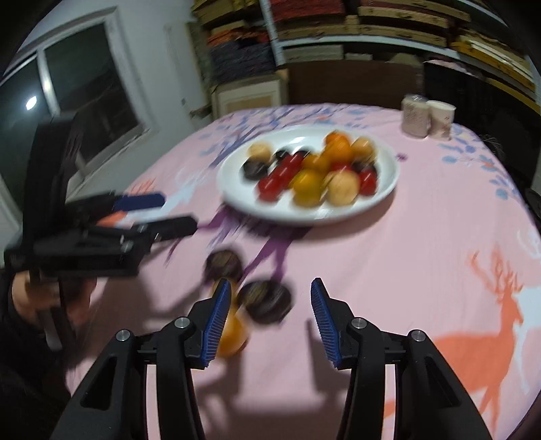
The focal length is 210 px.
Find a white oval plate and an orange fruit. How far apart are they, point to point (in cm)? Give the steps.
White oval plate: at (228, 182), depth ≈ 27.9 cm
Orange fruit: at (314, 162), depth ≈ 25.6 cm
Offset in the image plane ≈ 11.7 cm
Depth offset = 27.9 - 25.6 = 2.3 cm
Total distance = √(offset in the image plane² + depth offset²) = √(11.7² + 2.3²) = 11.9 cm
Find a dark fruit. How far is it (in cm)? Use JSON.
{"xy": [254, 170], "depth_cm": 28.6}
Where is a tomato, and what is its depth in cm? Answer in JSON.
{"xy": [369, 177], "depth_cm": 22.2}
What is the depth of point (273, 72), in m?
1.102
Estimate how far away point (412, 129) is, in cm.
34.1
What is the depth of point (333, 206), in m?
0.230
